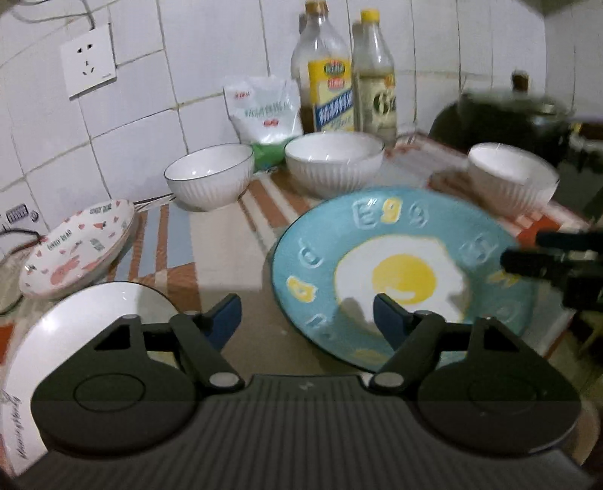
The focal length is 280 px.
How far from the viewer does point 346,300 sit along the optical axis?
0.644ft

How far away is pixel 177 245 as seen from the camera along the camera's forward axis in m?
0.28

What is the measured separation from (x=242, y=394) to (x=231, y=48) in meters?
0.43

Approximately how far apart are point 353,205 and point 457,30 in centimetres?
55.7

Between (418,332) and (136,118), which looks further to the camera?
(136,118)

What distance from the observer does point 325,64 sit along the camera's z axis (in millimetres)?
348

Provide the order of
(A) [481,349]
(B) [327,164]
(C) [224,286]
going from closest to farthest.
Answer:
1. (A) [481,349]
2. (C) [224,286]
3. (B) [327,164]

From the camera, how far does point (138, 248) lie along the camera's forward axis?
29.0 centimetres

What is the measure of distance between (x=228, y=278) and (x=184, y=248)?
0.254 feet

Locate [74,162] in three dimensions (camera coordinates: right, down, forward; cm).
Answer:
(-36.0, -11.0, 32.2)

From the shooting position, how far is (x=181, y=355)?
7.7 centimetres

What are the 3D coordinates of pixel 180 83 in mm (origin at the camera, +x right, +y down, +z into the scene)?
(-181, -218, 342)

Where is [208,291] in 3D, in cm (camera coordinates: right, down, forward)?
(-8.1, 4.9, 22.5)

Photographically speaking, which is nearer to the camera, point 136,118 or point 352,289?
point 352,289

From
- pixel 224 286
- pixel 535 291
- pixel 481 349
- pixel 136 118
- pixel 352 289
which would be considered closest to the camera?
pixel 481 349

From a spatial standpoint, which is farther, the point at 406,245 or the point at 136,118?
the point at 136,118

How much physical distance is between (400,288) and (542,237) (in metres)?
0.13

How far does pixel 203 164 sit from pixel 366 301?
29.3 cm

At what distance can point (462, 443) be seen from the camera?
0.116 ft

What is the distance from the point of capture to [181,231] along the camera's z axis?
0.30 metres

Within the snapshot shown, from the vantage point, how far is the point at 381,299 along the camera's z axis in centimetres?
12.9

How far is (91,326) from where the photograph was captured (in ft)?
0.57

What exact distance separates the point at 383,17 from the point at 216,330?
0.55 metres
